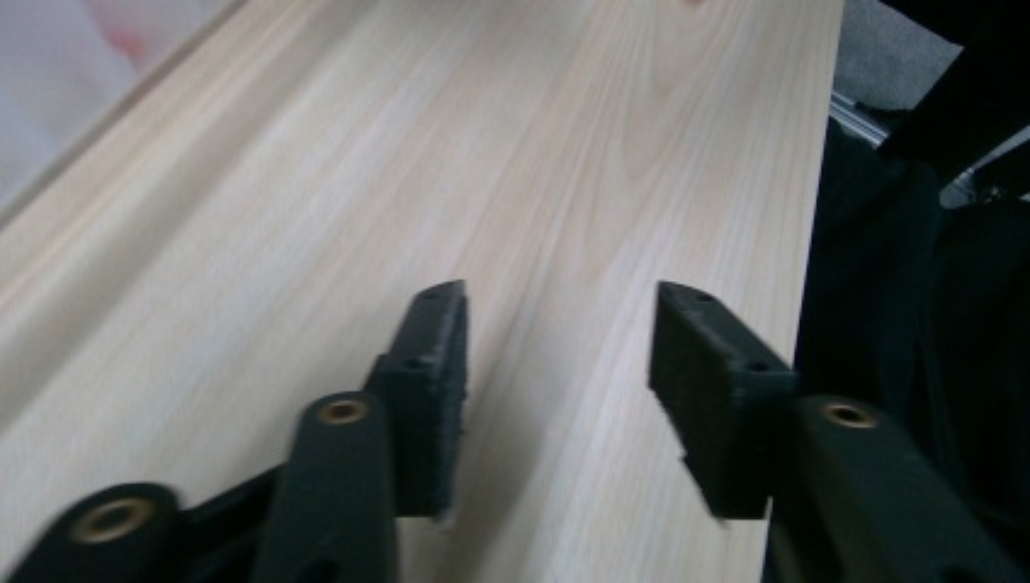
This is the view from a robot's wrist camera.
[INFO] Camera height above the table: 13cm
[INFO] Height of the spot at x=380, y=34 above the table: 0cm
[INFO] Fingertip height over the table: 3cm
